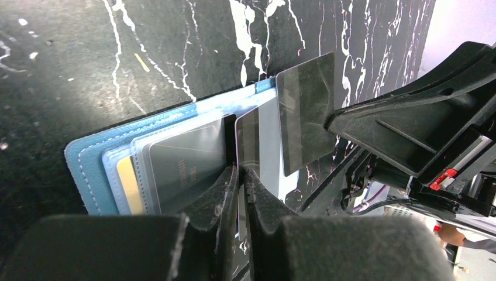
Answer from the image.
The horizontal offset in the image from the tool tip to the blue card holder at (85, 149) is 5.7 cm to the left.
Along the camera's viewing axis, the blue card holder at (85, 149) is 9.4 cm out.
